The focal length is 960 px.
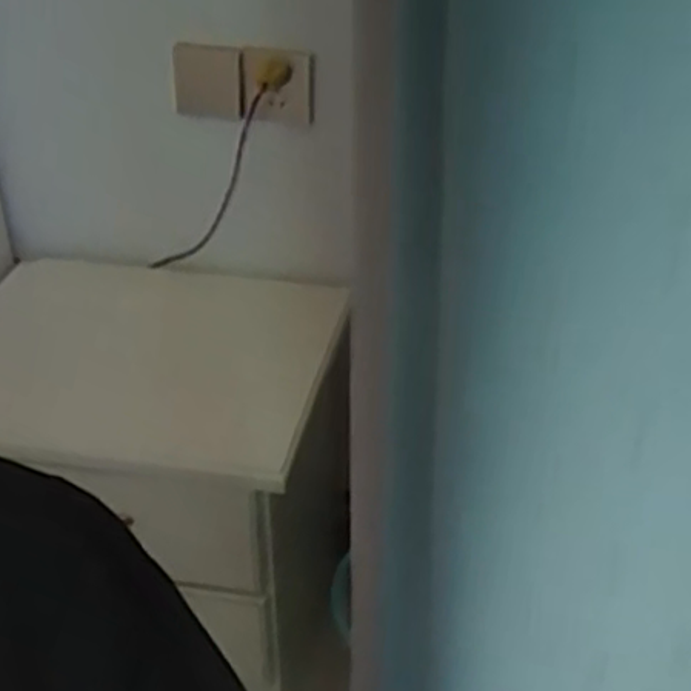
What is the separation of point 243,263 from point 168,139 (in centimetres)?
17.9

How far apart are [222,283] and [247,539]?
1.226 feet

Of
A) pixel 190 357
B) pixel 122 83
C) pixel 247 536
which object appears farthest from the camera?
pixel 190 357

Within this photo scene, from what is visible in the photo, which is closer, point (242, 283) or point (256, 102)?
point (256, 102)

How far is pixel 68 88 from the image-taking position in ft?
3.84

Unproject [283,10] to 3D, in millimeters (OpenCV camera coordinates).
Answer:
(-65, -353, 1024)

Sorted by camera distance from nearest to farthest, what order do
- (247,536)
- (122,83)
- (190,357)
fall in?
(247,536) → (122,83) → (190,357)

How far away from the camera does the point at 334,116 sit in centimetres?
108.7

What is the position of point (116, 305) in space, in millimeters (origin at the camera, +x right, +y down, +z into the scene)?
(-307, -53, 1291)

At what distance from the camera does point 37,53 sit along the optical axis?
1152 millimetres

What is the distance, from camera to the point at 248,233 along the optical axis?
122.2cm

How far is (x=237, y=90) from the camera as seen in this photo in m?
1.11

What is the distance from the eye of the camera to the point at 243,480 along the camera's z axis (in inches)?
39.39

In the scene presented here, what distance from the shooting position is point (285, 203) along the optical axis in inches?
46.60

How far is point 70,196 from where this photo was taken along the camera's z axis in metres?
1.25

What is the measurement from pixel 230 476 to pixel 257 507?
0.148ft

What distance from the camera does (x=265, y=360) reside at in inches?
49.20

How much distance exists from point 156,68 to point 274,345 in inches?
14.36

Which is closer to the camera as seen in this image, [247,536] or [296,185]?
[247,536]

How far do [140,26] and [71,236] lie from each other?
1.029 feet

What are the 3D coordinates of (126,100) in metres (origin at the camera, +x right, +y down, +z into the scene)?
(-0.261, -0.292, 1.160)

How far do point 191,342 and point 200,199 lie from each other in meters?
0.19

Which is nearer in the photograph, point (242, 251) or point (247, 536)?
point (247, 536)
